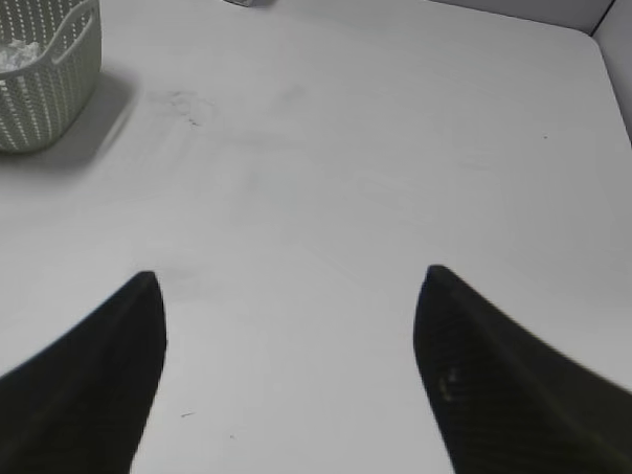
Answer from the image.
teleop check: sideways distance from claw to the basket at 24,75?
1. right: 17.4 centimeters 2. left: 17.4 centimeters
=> 2. left: 17.4 centimeters
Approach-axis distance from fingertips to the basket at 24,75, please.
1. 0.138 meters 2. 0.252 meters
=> 2. 0.252 meters
